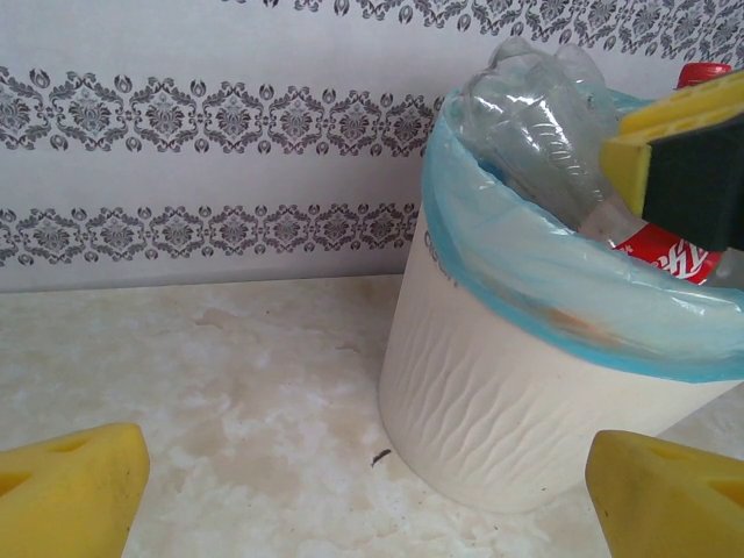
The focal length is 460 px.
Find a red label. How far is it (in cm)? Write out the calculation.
Location: (652, 244)
Edge pixels: (631, 237), (711, 270)
Span in the image = √((711 - 631)² + (270 - 237)²) = 87 px
Actual span ≈ 4.2 cm
Depth = focal length × actual span / span in the image = 460 × 4.2 / 87 = 22.2 cm
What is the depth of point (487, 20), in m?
0.430
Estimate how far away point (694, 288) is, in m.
0.195
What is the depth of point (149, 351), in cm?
46.7
